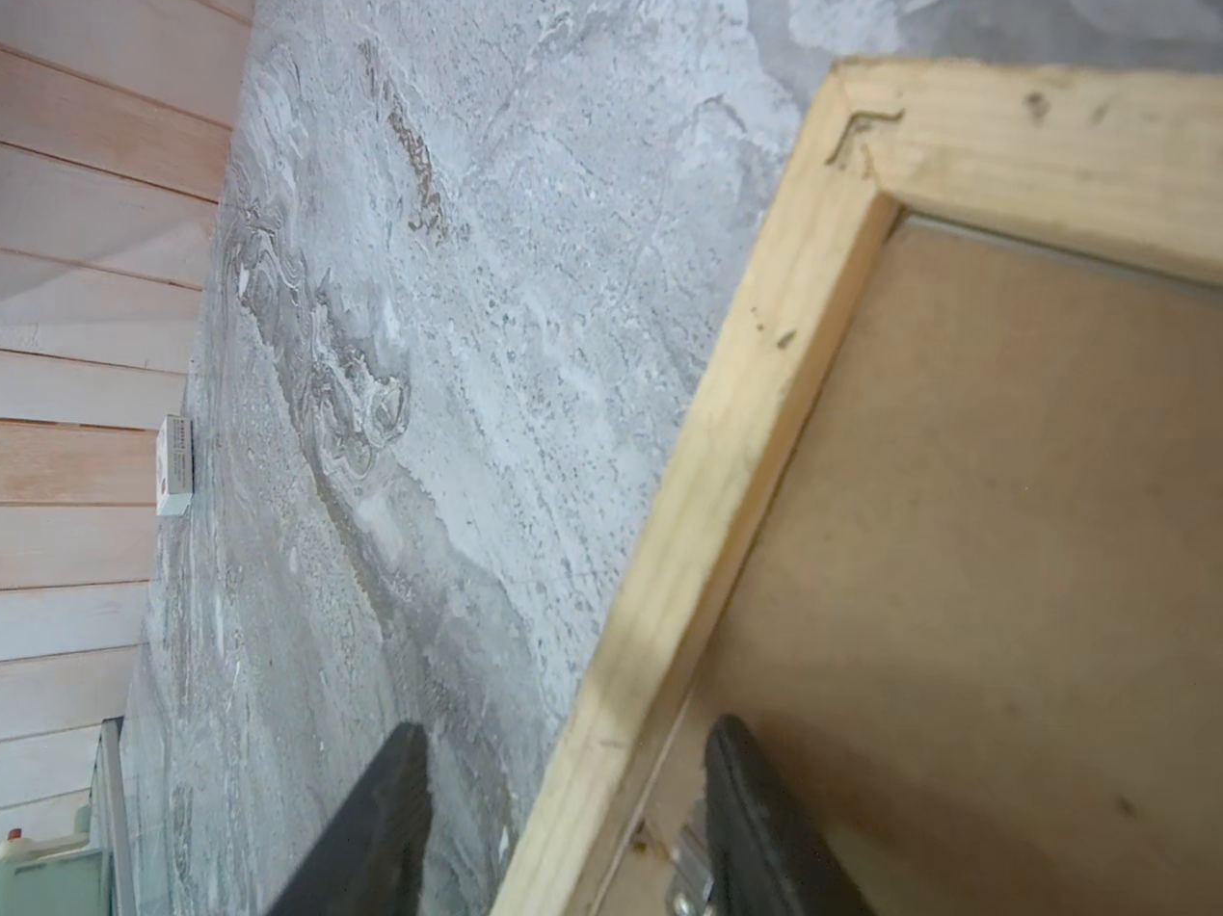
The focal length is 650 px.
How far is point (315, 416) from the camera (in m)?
0.268
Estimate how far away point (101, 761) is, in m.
0.567
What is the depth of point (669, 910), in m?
0.102
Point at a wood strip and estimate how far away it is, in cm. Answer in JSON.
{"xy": [832, 213], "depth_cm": 8.5}
